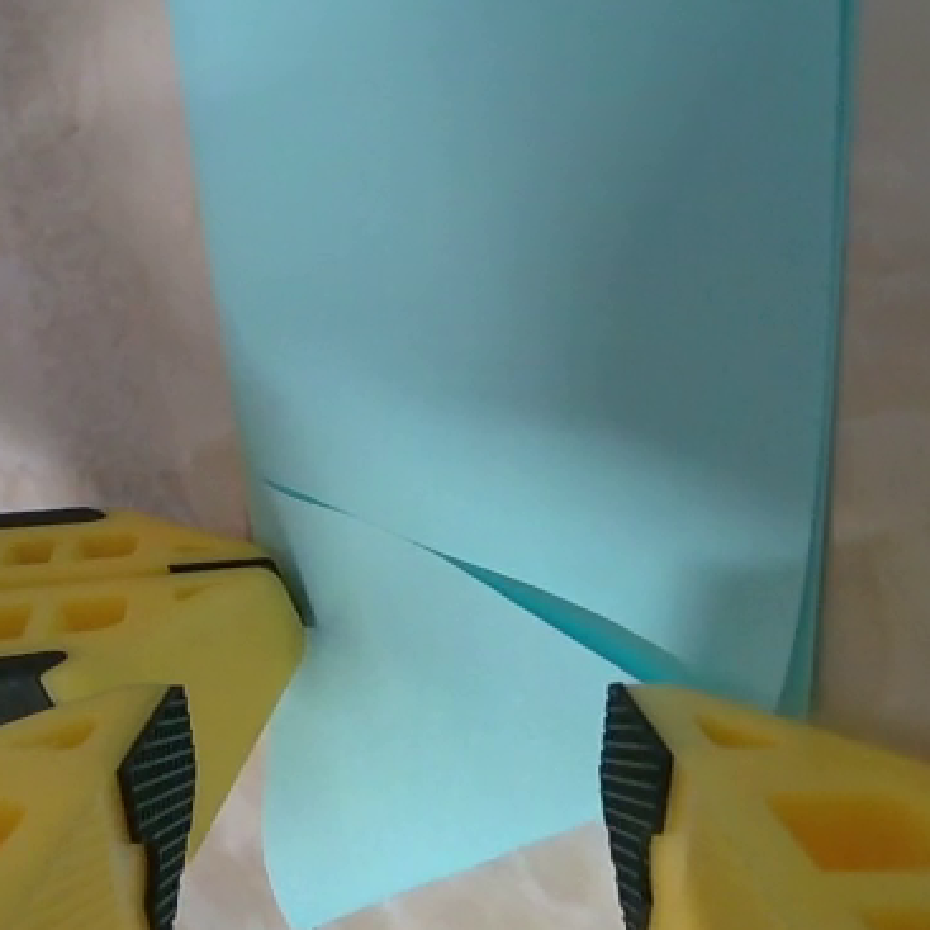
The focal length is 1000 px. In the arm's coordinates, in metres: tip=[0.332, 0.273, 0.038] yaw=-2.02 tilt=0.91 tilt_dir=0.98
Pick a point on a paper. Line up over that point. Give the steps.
Paper: at (508, 3)
Where the gripper would land: (588, 627)
Error right in the image ≈ -0.015 m
Error up in the image ≈ 0.065 m
Image right, in the arm's axes = (cos(yaw), sin(yaw)) = (cos(-2.02), sin(-2.02)) = (-0.434, -0.901)
Image up, in the arm's axes = (-sin(yaw), cos(yaw)) = (0.901, -0.434)
Move = error right × image right + error up × image up = -0.015 × (-0.434, -0.901) + 0.065 × (0.901, -0.434) = (0.065, -0.015) m
Target = tip + move = (0.332, 0.273) + (0.065, -0.015) = (0.397, 0.258) m
Length of the move = √(0.065² + (-0.015)²) = 0.067 m
Lined up before moving (within 0.02 m)? 0.067 ≥ 0.02, so no
